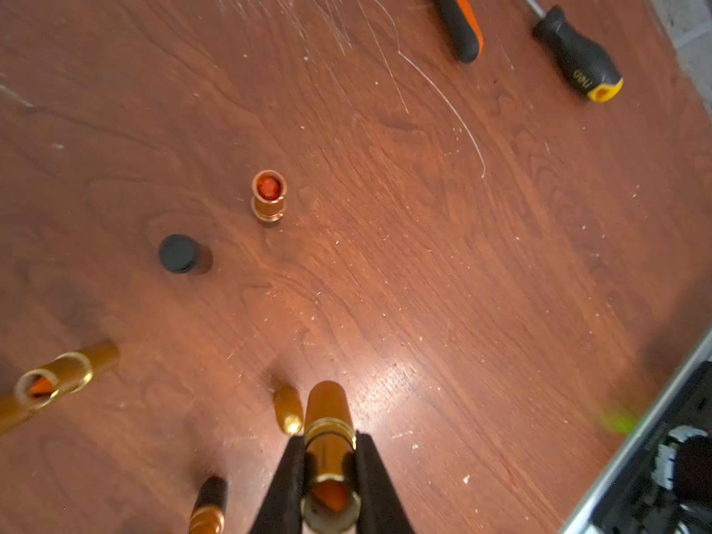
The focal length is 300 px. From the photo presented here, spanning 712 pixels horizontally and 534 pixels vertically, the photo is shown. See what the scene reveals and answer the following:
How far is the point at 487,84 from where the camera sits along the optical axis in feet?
0.899

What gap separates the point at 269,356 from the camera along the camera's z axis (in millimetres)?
210

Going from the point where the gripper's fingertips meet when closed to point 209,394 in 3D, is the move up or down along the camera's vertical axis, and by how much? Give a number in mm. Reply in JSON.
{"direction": "down", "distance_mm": 30}

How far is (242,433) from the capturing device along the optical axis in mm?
203

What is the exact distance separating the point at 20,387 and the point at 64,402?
0.210 ft

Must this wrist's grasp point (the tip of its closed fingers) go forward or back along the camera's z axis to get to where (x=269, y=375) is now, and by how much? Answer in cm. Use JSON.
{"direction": "forward", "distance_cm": 11.6}

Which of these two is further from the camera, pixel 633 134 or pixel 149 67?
pixel 633 134

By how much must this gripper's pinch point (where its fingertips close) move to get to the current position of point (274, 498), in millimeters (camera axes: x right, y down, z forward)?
(-11, -4, -29)

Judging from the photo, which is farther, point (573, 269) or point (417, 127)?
point (573, 269)

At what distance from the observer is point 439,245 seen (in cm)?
25.6

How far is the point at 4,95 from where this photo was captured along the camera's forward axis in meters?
0.168

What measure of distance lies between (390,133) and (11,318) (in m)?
0.281

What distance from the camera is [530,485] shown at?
0.277 meters

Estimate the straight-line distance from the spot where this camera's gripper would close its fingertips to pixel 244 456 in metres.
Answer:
0.150

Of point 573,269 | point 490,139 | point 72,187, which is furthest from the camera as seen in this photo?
point 573,269

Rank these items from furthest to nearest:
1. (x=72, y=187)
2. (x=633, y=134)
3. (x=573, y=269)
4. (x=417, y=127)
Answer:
(x=633, y=134) > (x=573, y=269) > (x=417, y=127) > (x=72, y=187)

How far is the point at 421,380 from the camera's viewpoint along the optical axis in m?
0.248

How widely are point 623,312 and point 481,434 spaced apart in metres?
0.188

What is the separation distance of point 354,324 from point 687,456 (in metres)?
0.328

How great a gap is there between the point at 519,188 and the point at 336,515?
0.943ft

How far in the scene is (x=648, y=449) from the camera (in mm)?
306

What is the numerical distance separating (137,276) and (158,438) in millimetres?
103

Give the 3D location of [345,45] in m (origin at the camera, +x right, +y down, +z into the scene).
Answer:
(-0.009, -0.159, 0.234)

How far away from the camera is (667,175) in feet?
1.118

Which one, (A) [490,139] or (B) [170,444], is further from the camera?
(A) [490,139]

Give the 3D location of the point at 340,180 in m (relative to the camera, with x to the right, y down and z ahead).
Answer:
(-0.013, -0.061, 0.231)

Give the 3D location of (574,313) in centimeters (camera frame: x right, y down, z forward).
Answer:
(20.4, 4.1, 29.8)
